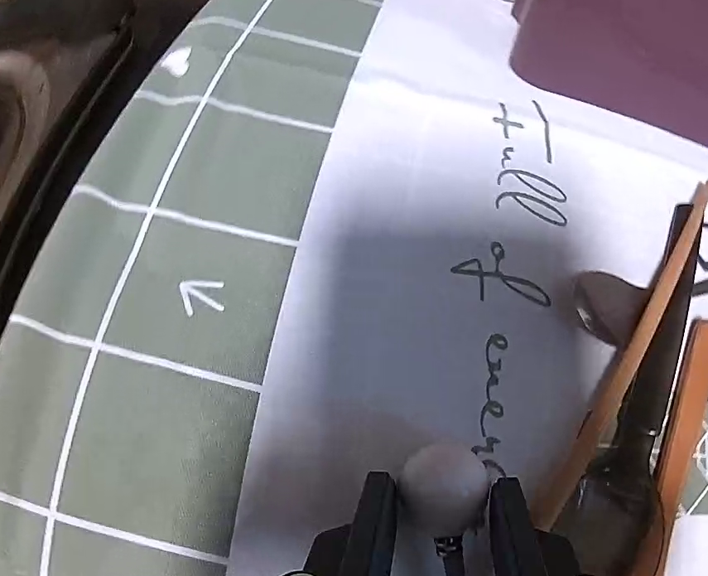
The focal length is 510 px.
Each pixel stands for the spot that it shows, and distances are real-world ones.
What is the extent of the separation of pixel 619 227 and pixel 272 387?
0.13 metres

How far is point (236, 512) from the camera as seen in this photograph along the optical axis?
0.12 meters

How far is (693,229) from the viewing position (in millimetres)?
166

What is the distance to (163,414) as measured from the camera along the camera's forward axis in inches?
5.01

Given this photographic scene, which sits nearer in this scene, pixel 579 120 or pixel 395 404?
pixel 395 404

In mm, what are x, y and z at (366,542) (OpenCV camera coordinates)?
(1, 44, 81)

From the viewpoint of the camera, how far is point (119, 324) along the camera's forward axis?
13.5cm

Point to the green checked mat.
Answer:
[132,327]

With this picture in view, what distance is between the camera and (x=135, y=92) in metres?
0.18

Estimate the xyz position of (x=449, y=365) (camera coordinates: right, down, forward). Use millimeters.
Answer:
(27, 22, 142)

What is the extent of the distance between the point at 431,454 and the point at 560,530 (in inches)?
1.88

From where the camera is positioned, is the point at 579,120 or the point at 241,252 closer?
the point at 241,252

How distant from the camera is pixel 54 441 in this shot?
0.12m

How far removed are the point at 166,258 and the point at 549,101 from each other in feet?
0.54

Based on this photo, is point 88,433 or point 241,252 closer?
point 88,433

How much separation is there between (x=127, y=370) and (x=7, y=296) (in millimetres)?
60

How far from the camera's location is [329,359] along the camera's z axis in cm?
14.1

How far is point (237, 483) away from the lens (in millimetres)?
123
